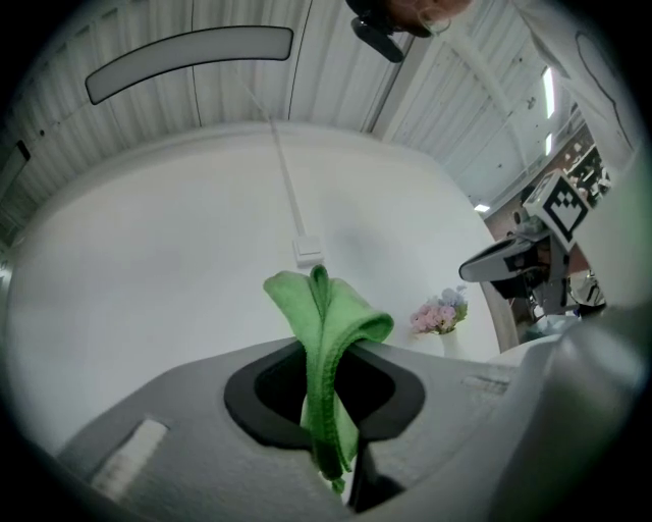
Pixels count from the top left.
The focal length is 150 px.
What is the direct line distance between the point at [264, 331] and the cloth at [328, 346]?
36.7 centimeters

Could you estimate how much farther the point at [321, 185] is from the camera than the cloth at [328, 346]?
61.0 centimeters

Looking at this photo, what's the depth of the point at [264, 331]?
37.7 centimeters

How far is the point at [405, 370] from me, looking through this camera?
5.4 centimeters

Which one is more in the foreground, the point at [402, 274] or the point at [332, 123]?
the point at [402, 274]

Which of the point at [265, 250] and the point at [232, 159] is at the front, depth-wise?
the point at [265, 250]

